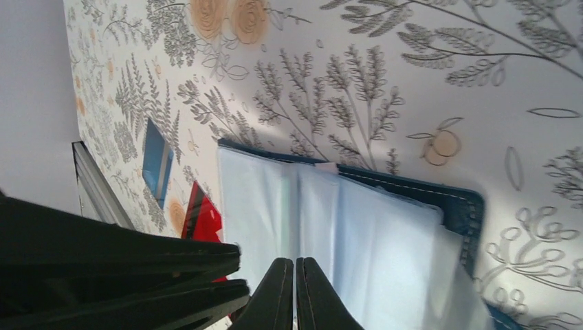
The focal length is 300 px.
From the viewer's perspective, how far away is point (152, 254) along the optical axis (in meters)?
0.096

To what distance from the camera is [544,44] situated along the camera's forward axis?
0.080 m

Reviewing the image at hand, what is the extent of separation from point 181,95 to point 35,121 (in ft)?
1.449

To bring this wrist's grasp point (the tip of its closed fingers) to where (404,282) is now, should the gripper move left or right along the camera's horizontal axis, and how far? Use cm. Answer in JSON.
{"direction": "right", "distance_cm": 4.4}

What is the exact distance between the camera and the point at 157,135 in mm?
277

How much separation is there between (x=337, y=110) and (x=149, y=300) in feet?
0.333

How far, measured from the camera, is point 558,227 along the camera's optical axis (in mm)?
87

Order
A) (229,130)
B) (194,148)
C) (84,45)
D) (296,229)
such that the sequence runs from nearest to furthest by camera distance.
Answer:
1. (296,229)
2. (229,130)
3. (194,148)
4. (84,45)

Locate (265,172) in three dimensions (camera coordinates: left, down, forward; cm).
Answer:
(1.5, 0.3, 16.1)

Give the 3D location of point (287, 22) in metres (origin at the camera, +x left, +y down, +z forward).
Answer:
(0.003, -0.070, 0.141)

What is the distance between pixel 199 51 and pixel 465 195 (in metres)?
0.180

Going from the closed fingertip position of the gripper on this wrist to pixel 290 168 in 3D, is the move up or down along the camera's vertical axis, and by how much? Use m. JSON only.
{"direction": "up", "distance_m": 0.034}

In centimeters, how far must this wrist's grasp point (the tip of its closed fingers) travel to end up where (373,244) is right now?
4.6

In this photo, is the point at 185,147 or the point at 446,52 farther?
the point at 185,147

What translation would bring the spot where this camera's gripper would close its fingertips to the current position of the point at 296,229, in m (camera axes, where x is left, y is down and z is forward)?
(0.000, -0.001, 0.060)

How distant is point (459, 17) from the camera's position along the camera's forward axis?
93mm

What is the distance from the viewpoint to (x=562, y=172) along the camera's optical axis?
0.084m

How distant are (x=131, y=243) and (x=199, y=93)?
14.0cm

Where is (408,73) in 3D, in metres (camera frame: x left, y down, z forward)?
(-0.042, -0.034, 0.108)

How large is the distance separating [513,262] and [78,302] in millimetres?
148

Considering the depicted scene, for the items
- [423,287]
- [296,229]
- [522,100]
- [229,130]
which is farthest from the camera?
[229,130]

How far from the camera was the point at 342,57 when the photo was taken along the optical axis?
0.410 ft

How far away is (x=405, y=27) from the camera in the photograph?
0.104 metres

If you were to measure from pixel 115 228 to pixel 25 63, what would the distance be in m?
0.522

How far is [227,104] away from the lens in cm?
18.9
